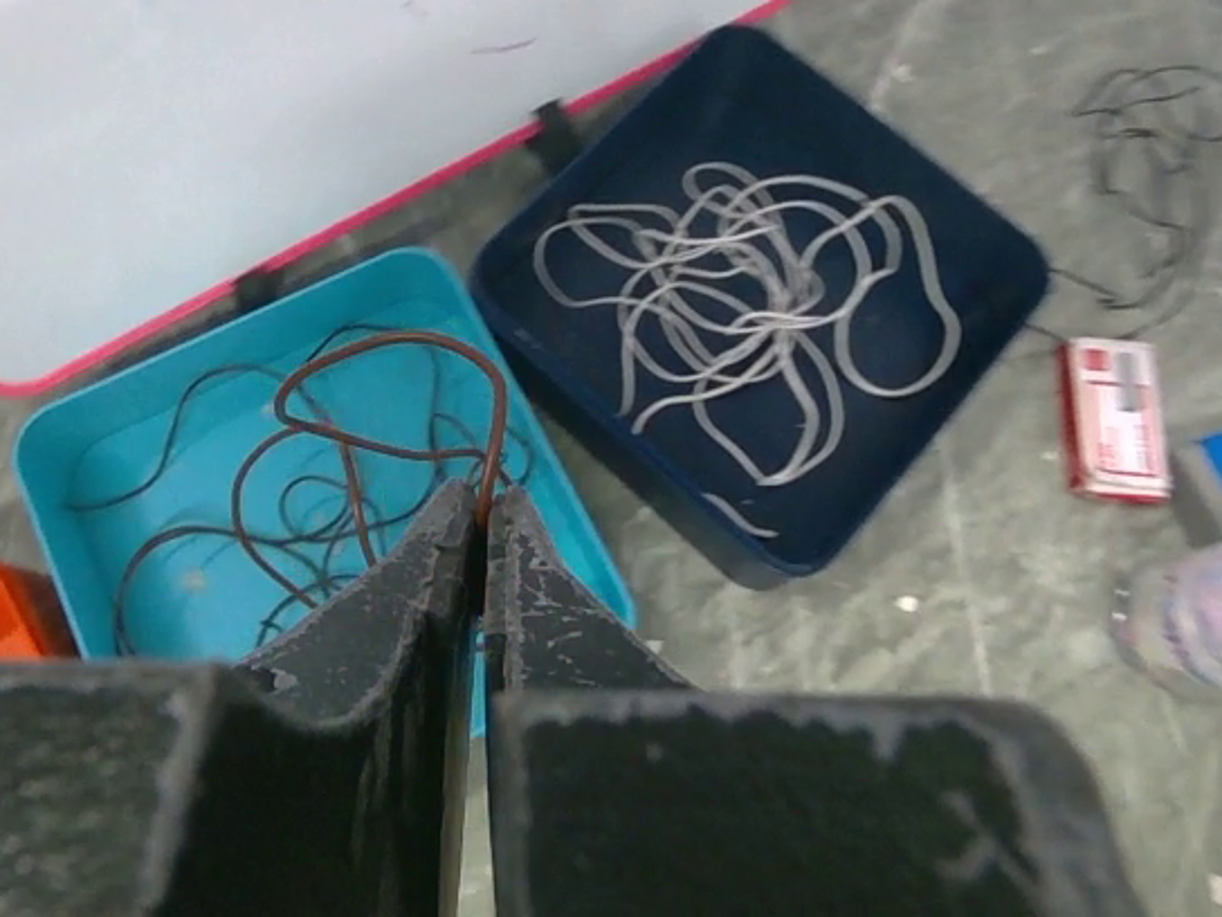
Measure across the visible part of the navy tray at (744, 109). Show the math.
Actual span: about 19.3 cm
Opposite edges: (606, 461), (900, 137)
Span in pixels = sqrt((900 - 606)^2 + (461 - 137)^2) = 438 px
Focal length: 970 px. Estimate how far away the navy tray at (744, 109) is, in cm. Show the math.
Depth = focal length * actual span / span in pixels = 970 * 19.3 / 438 = 42.7 cm
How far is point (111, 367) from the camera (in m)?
0.428
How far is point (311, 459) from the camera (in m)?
0.419
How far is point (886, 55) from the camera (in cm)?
49.7
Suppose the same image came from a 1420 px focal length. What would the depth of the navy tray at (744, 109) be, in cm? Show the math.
Depth = focal length * actual span / span in pixels = 1420 * 19.3 / 438 = 62.6 cm
